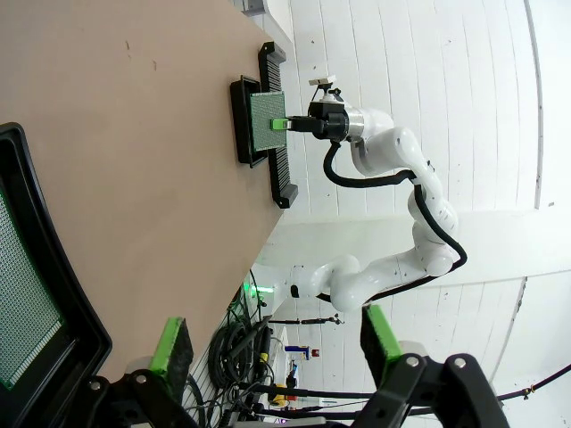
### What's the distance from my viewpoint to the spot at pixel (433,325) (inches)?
approximately 88.0 in

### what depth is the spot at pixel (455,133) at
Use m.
approximately 1.872 m

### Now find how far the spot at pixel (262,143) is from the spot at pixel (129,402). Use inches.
approximately 24.0 in

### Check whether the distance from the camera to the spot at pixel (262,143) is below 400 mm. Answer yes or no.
no

